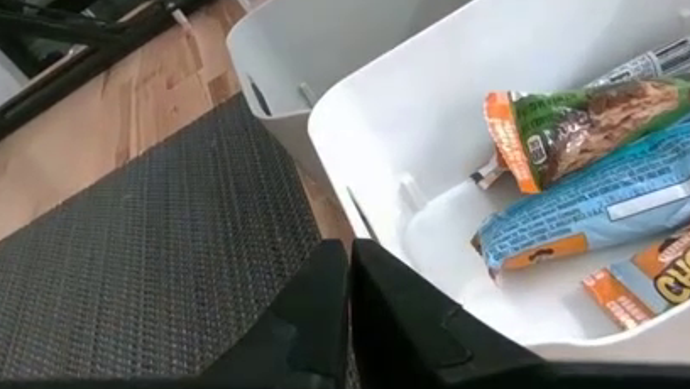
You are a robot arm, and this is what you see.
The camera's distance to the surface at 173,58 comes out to 23 inches.
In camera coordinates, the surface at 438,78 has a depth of 10 inches.
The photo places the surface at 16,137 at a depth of 26 inches.
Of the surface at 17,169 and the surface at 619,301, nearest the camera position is the surface at 619,301.
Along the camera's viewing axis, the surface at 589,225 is 8 inches out.
